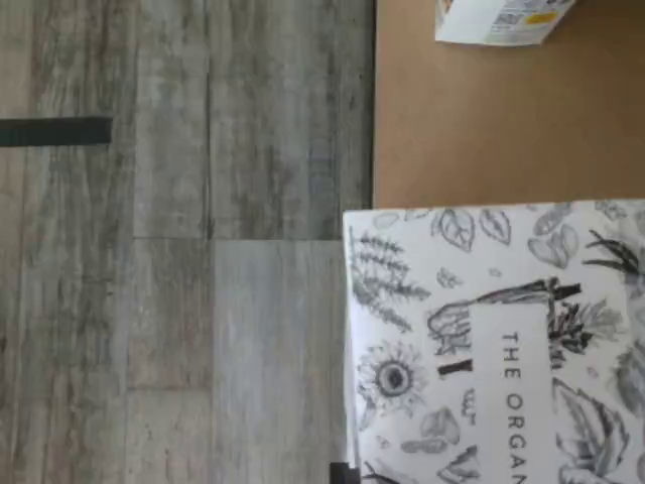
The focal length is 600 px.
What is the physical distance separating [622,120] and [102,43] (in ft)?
1.073

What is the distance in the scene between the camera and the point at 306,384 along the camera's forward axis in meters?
0.391

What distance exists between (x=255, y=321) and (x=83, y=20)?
0.763 feet

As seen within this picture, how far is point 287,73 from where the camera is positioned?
409 mm

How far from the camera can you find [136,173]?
40.2cm

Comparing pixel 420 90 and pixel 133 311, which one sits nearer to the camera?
pixel 420 90

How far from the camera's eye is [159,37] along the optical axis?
410 millimetres

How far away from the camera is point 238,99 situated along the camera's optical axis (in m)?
0.407

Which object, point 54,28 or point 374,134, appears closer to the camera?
point 374,134

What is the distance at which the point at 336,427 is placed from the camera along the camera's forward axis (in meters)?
0.390

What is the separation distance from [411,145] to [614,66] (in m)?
0.117

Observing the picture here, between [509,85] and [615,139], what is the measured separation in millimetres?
63

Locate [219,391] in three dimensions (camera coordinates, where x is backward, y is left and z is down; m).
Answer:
(-0.390, 0.072, 0.089)

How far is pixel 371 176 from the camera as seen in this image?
0.402 meters

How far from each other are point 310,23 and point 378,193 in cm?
15.3

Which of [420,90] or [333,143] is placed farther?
[333,143]

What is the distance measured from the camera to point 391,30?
1.100 ft

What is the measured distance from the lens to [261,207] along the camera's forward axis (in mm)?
401

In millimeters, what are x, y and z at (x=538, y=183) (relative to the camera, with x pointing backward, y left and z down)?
(-326, -111, -37)

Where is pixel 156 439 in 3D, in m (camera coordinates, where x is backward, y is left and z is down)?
(-0.387, 0.110, 0.118)

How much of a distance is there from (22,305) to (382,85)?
26.6 cm
